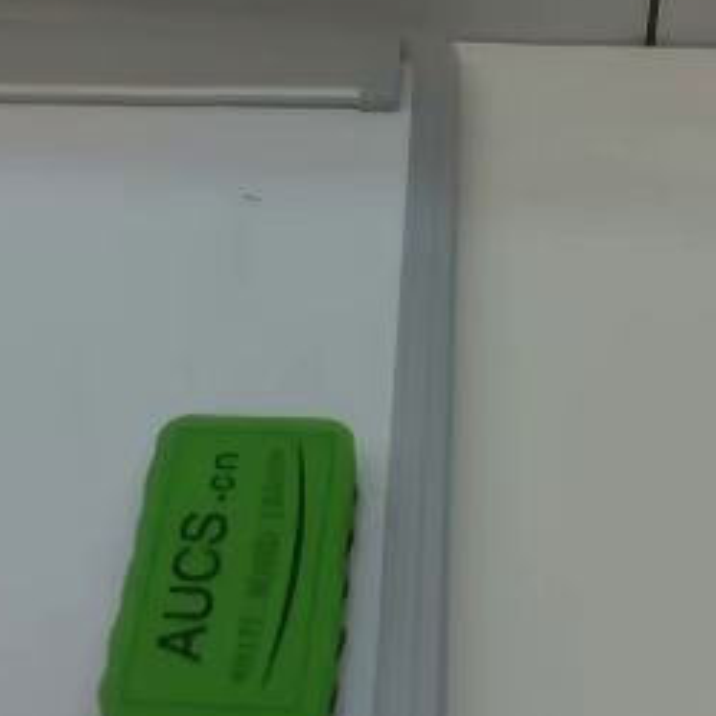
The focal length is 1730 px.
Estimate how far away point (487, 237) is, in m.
0.588
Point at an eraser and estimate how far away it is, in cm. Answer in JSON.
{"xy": [231, 596], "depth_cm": 44.8}
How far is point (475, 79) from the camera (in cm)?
65.6
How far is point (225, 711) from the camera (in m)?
0.423
